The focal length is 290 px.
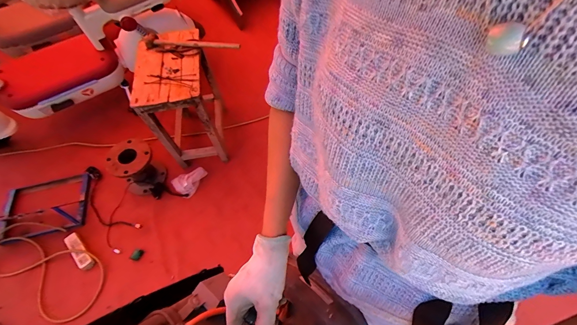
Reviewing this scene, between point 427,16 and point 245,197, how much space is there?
1229 mm

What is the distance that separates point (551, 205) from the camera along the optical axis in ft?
0.449

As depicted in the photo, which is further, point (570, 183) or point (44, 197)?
point (44, 197)

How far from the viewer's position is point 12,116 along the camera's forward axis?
5.168 feet

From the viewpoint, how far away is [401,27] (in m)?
0.153

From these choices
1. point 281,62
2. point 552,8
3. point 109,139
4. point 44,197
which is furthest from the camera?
point 109,139

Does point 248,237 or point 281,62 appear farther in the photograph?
point 248,237

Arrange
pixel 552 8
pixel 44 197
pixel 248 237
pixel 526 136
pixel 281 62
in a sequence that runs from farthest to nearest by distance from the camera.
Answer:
pixel 44 197 → pixel 248 237 → pixel 281 62 → pixel 526 136 → pixel 552 8

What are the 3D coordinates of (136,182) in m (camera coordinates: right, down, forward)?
(-0.746, 0.100, 1.416)

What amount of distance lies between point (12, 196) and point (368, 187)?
1.890 metres

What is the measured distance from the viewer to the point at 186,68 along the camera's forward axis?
1.085m

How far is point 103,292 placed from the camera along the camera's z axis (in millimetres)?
1213

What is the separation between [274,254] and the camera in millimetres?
341

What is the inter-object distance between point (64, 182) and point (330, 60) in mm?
1812

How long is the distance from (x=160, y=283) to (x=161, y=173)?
531 millimetres

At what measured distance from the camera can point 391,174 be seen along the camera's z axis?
0.200 meters

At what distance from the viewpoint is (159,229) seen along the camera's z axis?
129.6 cm

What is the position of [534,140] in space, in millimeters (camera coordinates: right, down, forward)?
(112, -10, 132)

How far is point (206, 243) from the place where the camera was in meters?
1.247

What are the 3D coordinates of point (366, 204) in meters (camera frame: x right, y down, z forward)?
(0.063, 0.034, 0.233)

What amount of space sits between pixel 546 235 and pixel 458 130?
0.222ft

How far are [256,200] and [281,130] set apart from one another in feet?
3.178

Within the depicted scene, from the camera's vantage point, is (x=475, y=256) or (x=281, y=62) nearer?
(x=475, y=256)
